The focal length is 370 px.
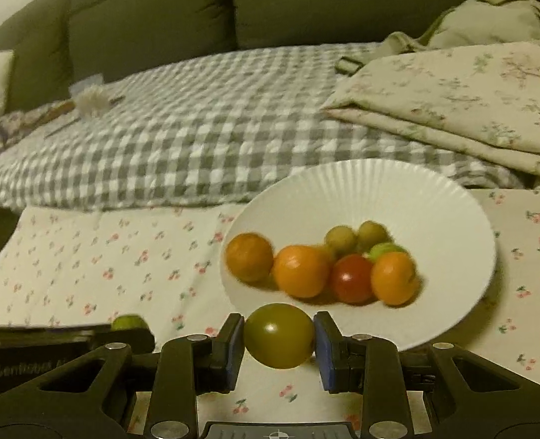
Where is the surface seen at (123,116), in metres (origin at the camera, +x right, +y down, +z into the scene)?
(-0.240, -0.170, 0.563)

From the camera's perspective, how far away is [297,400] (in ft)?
0.741

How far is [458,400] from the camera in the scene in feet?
0.196

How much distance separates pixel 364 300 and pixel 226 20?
2.716 ft

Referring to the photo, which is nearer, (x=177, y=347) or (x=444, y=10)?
(x=177, y=347)

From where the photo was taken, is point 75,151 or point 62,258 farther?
point 75,151

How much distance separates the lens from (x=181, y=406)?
0.210 feet

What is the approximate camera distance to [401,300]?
0.239 meters

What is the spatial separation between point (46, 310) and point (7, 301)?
88 millimetres

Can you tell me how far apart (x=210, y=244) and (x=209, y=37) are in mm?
687

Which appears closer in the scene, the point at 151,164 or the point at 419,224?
the point at 419,224

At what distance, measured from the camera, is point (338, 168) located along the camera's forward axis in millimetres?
360

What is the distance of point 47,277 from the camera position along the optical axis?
0.398 meters

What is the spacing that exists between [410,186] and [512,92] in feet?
0.724

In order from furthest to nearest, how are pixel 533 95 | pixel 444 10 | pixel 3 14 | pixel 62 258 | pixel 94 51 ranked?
pixel 3 14, pixel 94 51, pixel 444 10, pixel 62 258, pixel 533 95

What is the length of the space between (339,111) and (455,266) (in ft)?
0.724

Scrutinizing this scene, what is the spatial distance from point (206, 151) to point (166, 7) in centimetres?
66.4

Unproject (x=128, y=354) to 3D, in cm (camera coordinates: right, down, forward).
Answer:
(-3.6, 3.4, 8.6)

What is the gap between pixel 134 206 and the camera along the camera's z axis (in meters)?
0.453

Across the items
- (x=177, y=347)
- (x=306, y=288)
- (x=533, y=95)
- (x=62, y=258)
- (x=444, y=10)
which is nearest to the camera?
(x=177, y=347)

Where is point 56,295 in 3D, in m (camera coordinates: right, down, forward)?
(-0.244, 0.084, 0.368)

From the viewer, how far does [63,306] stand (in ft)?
1.158

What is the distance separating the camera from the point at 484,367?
7.1cm
